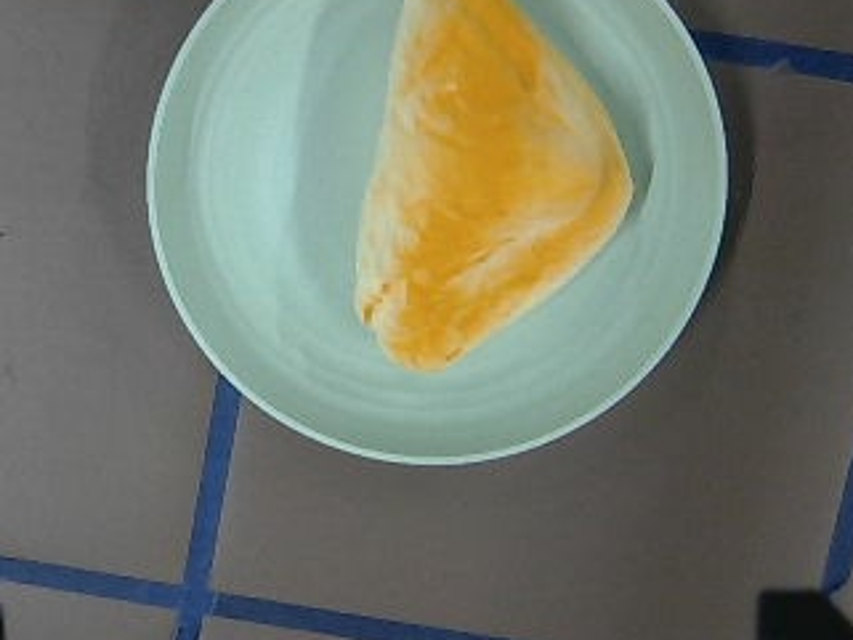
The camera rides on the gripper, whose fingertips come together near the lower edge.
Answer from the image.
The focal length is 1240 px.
1. What is the lateral distance, with direction, from the gripper tips to the green plate at [267, 123] (cm)? Round it. Format: JSON Positive means right.
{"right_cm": -2}
2. End effector frame, image vertical: up or down toward the green plate at [267, 123]? Format: JSON
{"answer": "up"}
3. What is the distance between the camera and the green plate at [267, 123] (cm)? Round it. Format: JSON
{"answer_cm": 44}
